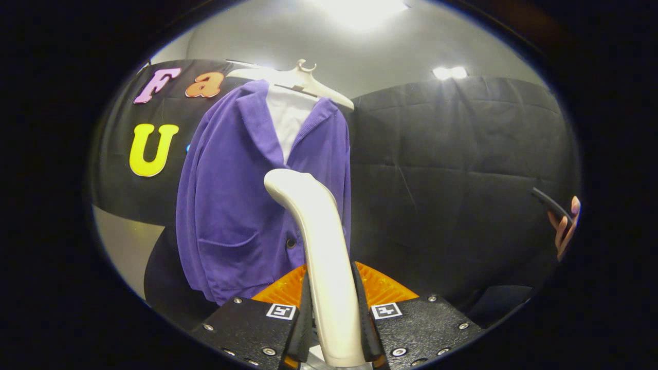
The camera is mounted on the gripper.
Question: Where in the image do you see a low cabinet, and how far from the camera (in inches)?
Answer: not found

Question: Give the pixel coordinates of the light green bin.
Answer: can't see any light green bin

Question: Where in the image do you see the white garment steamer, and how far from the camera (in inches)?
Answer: (321, 247), 4.4 in

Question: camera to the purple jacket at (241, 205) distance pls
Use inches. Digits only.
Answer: 10.9

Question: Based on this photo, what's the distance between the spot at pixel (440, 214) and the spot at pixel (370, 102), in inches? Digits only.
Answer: 34.2

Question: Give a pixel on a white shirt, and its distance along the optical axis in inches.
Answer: (288, 121), 13.2 in

